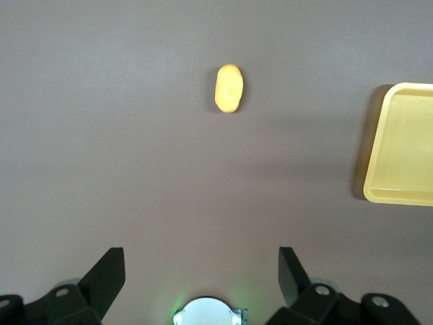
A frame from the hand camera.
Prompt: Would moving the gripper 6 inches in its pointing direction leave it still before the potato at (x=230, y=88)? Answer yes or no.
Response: Yes

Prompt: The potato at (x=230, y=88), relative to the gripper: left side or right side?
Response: Right

